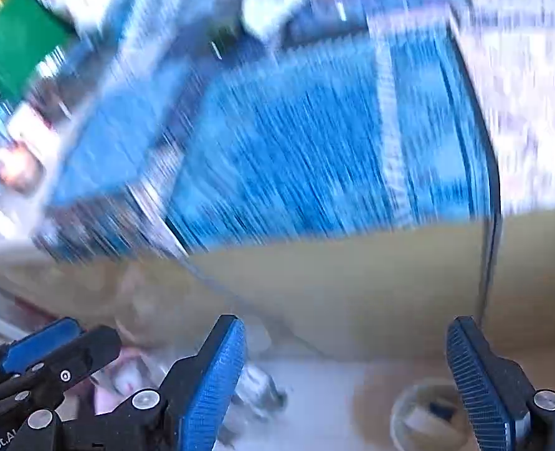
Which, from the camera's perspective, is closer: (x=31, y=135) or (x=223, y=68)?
(x=223, y=68)

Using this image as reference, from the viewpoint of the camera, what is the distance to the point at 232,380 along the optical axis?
109 mm

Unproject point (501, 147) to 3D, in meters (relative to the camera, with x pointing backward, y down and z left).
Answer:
(-0.211, -0.051, -0.140)

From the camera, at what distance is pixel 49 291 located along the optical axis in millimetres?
697

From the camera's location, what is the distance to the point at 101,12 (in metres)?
0.561

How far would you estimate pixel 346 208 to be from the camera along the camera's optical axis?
25.6cm

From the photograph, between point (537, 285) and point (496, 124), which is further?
point (537, 285)

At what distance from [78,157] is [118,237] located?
0.184 metres

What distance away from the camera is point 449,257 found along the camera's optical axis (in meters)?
0.352

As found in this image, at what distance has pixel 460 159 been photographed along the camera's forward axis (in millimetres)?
220

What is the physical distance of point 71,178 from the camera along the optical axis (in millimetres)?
436

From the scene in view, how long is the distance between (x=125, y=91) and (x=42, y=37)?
32.1 centimetres

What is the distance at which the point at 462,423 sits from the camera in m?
0.622

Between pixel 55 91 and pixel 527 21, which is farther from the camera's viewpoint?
pixel 55 91

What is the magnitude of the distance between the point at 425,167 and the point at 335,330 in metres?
0.467

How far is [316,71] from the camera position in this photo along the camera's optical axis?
326mm

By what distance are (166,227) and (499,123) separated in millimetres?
271

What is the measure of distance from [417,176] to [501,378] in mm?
171

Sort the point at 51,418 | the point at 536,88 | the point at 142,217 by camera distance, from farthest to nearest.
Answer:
the point at 142,217 → the point at 536,88 → the point at 51,418

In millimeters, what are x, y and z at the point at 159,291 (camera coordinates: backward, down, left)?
(-571, 100, 184)

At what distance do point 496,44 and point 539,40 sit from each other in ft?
0.134

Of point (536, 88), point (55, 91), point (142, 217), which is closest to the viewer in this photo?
point (536, 88)

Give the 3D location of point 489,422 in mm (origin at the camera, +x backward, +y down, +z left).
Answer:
(-71, 46, -47)
